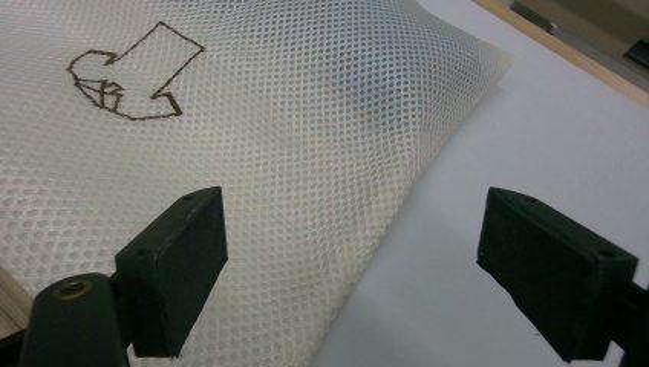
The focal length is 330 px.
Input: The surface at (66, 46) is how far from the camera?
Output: 0.167 m
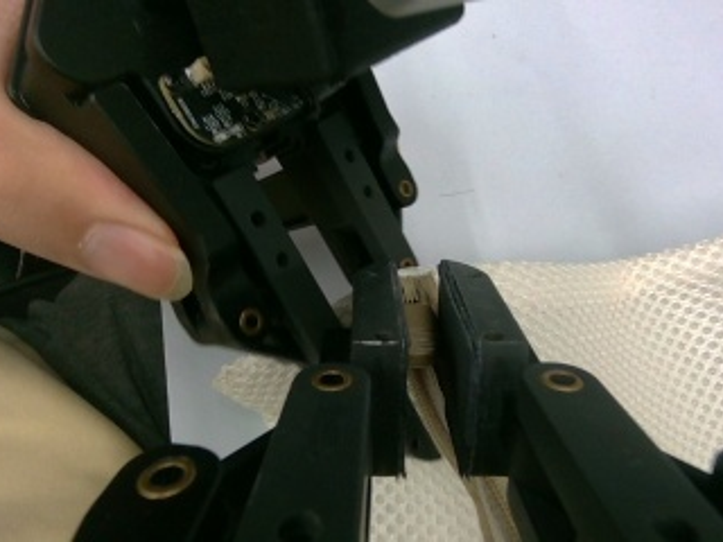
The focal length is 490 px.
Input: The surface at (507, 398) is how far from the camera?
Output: 0.085 m
